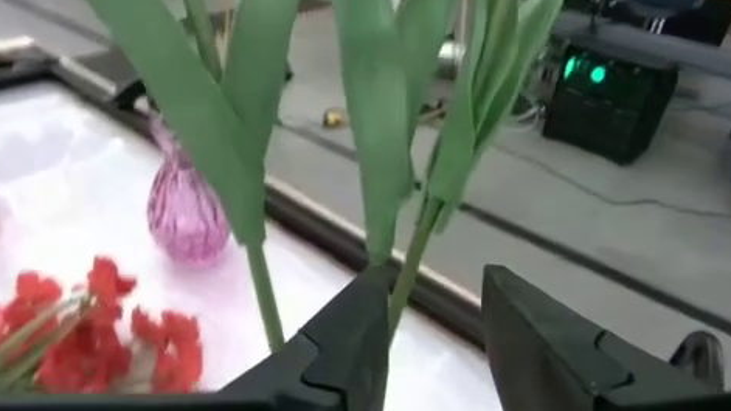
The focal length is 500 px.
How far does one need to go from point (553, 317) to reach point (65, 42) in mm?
3628

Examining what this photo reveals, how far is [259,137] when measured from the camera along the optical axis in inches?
4.91

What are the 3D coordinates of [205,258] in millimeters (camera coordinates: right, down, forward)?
(-119, 40, 383)

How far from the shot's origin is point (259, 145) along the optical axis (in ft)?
0.41

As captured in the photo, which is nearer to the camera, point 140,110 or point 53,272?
point 53,272

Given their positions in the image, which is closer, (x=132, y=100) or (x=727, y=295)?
(x=132, y=100)

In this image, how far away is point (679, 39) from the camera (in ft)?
7.81

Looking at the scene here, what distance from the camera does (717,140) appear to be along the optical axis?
2679 millimetres

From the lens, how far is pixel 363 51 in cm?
12.0

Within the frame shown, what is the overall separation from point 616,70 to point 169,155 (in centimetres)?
239.9

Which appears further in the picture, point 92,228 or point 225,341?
point 92,228

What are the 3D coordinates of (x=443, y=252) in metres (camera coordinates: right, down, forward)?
(0.272, 0.161, 1.734)

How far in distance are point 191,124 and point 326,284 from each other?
276 mm

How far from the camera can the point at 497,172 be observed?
221.0 centimetres

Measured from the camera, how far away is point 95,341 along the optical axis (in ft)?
0.92

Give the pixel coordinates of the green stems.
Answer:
(412, 252)

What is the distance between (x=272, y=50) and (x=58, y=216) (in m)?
0.39

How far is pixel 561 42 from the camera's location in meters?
2.48
